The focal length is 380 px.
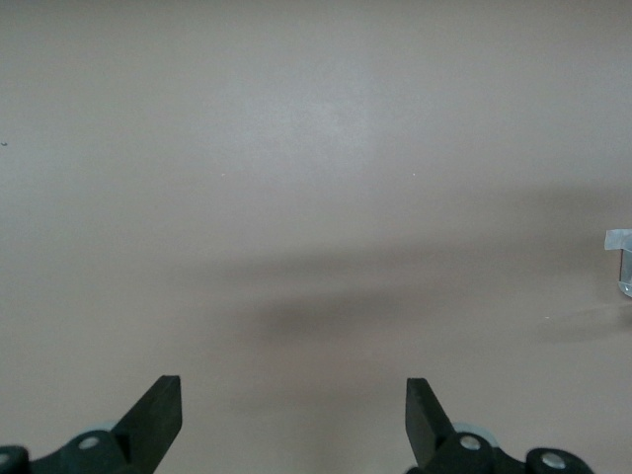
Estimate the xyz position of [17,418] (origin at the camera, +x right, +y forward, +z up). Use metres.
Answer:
(-0.485, 0.612, -0.285)

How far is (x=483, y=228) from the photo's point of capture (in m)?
0.57

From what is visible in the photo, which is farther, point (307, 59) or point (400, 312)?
point (400, 312)

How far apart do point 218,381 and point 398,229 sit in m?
0.37

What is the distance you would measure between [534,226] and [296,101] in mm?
396

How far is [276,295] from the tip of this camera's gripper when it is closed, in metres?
0.42

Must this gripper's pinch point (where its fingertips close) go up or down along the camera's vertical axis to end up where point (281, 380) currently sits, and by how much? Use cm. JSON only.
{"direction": "down", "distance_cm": 15.9}

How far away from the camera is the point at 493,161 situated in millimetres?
552

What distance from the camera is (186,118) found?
0.54 m

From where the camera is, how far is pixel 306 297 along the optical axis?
58.3 cm

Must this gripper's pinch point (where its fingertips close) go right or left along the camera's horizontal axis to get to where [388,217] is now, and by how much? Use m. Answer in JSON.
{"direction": "right", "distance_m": 0.113}

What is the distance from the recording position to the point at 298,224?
1.854ft

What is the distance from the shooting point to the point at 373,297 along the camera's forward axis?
58.4 centimetres

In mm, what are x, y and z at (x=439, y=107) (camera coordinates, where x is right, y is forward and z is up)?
(171, 539, 190)

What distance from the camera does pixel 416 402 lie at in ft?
0.43

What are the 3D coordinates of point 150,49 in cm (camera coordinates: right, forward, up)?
(-23.3, 52.4, 26.4)

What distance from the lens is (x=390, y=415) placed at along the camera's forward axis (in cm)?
61.6

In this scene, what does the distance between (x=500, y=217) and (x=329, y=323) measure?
30.1 cm

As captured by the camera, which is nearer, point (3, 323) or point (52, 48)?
point (52, 48)

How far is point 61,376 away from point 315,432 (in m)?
0.41

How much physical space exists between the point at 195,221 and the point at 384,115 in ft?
1.03

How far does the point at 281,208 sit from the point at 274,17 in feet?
0.86

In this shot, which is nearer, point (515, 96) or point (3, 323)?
point (515, 96)

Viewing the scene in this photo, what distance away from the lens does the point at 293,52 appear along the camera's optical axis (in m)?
0.53

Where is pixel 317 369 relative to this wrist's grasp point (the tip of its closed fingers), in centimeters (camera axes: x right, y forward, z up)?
(0.8, 43.9, -14.0)
